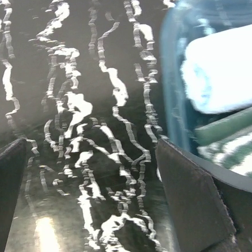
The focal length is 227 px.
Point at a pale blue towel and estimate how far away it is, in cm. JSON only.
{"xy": [235, 70], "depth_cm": 19.5}
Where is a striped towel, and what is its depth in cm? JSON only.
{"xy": [247, 148], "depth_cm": 15.5}
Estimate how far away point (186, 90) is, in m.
0.26
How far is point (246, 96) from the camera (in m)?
0.20
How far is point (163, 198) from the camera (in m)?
0.23
